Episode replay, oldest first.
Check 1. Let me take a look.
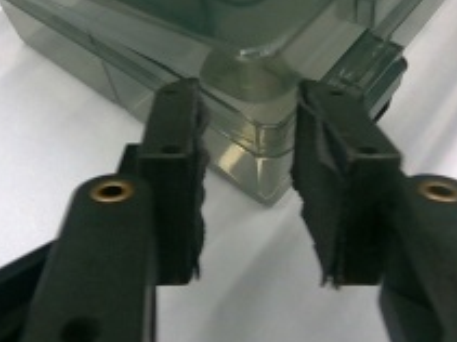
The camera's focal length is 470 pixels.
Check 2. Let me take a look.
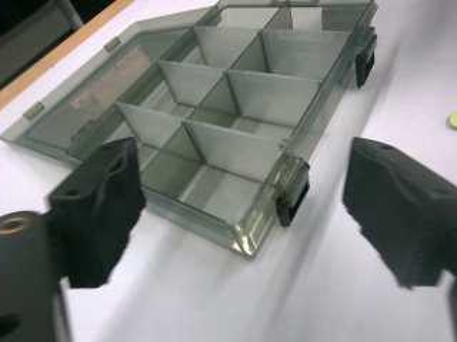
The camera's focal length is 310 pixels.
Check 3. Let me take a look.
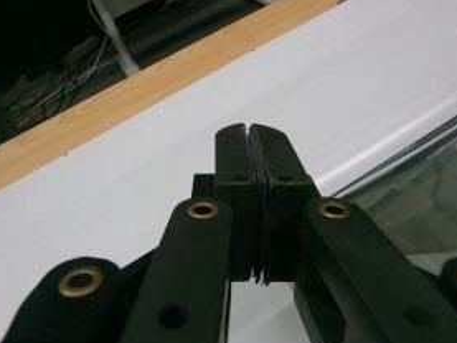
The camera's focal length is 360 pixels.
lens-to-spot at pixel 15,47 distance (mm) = 1704
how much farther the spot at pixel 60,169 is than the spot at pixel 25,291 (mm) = 71
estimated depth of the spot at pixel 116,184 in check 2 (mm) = 86
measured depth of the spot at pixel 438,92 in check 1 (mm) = 158
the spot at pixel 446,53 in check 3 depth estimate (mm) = 289
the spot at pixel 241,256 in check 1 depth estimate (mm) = 132
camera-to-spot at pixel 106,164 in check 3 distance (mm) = 293
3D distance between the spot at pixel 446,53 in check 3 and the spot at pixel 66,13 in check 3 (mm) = 1920
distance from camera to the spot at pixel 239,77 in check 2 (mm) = 199
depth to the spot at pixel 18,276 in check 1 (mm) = 70
